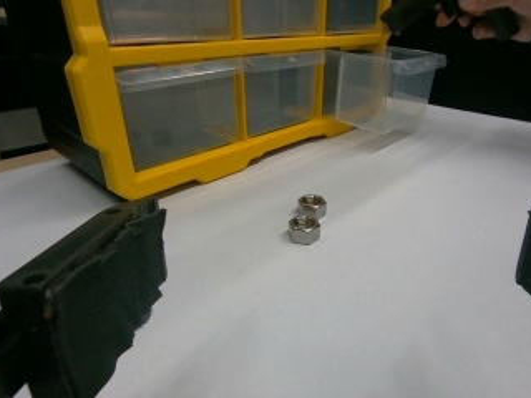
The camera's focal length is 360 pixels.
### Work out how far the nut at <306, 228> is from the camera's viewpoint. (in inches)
10.0 in

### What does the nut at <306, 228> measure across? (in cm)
2.1 cm

